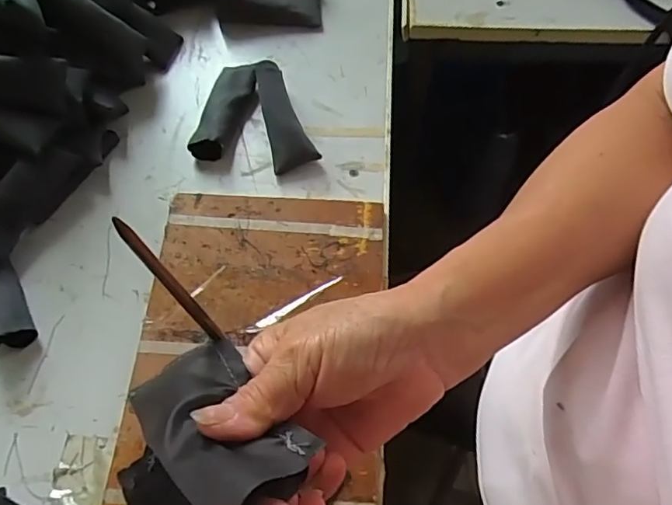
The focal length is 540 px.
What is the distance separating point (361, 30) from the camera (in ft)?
1.812

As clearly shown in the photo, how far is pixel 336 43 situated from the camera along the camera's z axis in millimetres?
544

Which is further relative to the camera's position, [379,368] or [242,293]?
[242,293]

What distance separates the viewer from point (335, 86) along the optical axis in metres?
0.524

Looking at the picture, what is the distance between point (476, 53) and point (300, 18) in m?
0.191

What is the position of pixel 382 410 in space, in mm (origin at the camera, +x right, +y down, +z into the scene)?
(21, 71, 244)

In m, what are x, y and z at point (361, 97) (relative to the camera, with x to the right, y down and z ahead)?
(0.024, -0.147, 0.519)

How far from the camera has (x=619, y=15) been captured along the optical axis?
53.8cm

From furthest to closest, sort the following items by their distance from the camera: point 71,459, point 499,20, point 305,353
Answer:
point 499,20, point 71,459, point 305,353

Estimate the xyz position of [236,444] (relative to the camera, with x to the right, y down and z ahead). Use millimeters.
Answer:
(-39, 76, 214)

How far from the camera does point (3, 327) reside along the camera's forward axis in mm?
390

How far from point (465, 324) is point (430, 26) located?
398 mm

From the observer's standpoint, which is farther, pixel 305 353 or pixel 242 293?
pixel 242 293

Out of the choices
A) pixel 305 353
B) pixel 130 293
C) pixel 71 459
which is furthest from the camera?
pixel 130 293

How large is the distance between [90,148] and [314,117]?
198 millimetres

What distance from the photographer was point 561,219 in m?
0.272

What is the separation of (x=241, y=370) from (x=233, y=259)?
19.3 centimetres

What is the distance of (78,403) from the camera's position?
393mm

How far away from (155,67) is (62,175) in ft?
0.505

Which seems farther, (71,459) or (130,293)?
(130,293)

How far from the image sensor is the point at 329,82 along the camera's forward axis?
525 mm

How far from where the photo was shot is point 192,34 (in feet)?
1.834

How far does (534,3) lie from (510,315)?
1.420 ft
